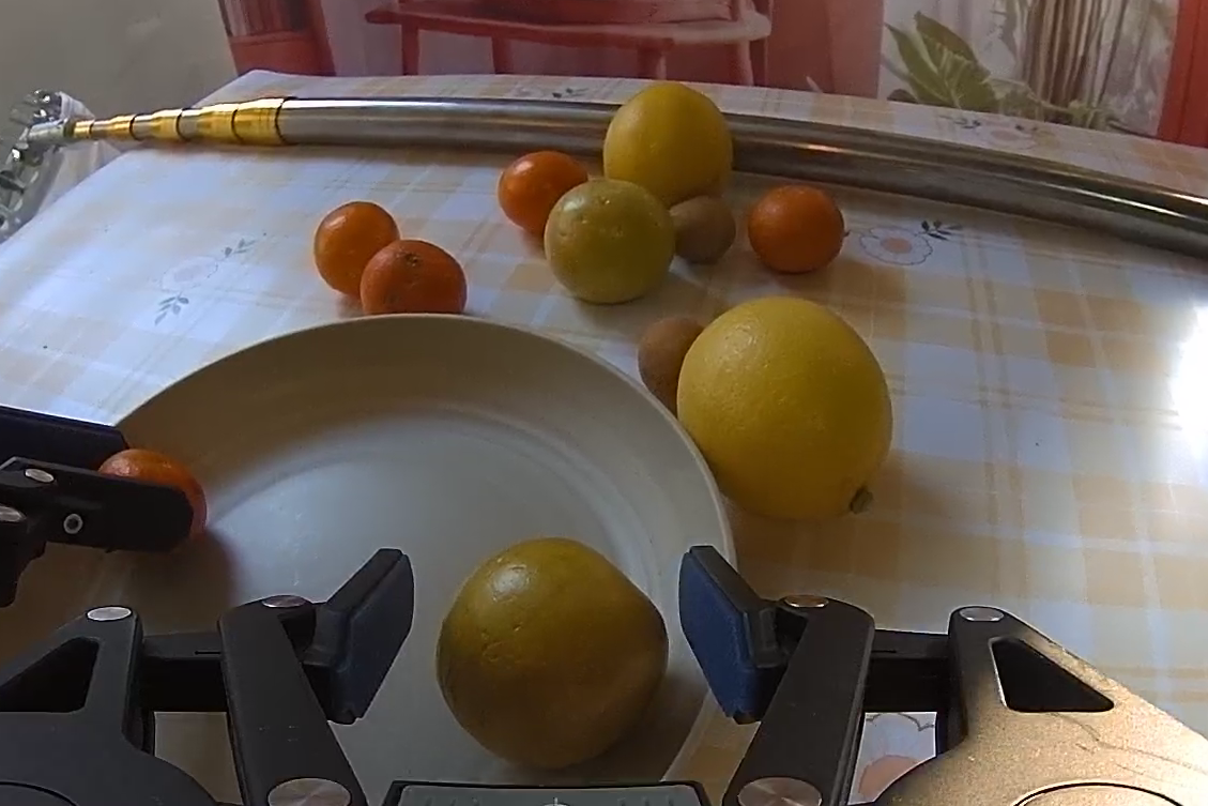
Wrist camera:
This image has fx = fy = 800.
If this photo were flipped top-to-bottom, which side of the orange near <794, 225> would the big yellow fruit near <550, 655> be on: right or left?
=> left
Tapping the big yellow fruit near <550, 655> on its left side as the camera sees it: will that move the big yellow fruit near <550, 655> away from the lemon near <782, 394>?
=> no
If this were one lens of a stereo pair, which would show the smaller disparity between left and right images: the big yellow fruit near <550, 655> or the orange near <794, 225>?
=> the orange
